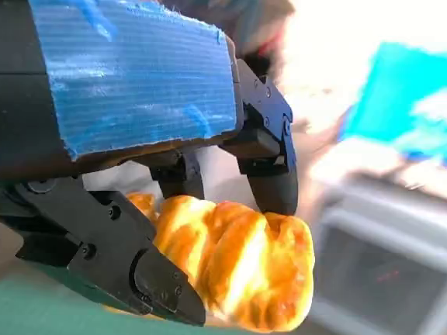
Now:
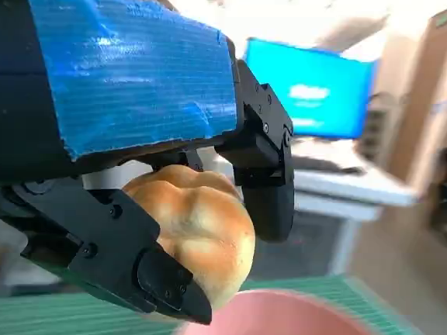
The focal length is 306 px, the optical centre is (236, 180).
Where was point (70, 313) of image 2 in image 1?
out of view
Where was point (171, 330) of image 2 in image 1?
out of view
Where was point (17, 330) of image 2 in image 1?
out of view
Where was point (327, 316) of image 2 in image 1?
out of view
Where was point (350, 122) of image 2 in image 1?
out of view
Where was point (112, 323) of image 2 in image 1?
out of view
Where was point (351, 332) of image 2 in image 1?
out of view
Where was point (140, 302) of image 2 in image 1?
on the gripper
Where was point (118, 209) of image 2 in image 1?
on the gripper
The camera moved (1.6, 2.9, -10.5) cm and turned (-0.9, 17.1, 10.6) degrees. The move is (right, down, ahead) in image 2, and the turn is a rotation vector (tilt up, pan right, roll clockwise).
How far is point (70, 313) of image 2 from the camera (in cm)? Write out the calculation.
In image 1: out of view, so can't triangulate
Depth by eye: about 36.8 cm
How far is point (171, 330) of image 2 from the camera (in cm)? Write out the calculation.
In image 1: out of view, so can't triangulate
Depth by eye: about 36.9 cm
